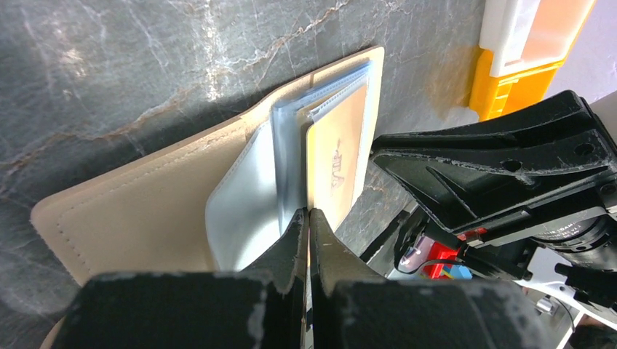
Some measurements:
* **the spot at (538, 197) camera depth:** 17.8 cm
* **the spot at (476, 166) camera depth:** 18.3 cm
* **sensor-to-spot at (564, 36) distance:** 31.4 cm
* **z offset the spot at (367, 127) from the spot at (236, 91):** 7.7 cm
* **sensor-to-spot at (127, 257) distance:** 9.4 cm
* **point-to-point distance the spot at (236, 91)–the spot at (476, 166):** 14.5 cm
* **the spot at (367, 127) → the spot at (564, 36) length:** 28.1 cm
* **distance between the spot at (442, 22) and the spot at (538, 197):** 14.0 cm
